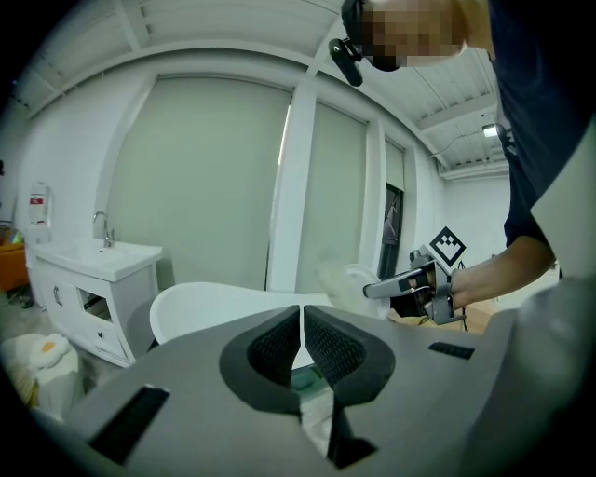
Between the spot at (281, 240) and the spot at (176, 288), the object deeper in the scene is the spot at (281, 240).
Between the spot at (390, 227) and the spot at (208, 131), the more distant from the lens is the spot at (390, 227).
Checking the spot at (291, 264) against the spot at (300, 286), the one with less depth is the spot at (291, 264).
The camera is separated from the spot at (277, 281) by 103.2 cm.
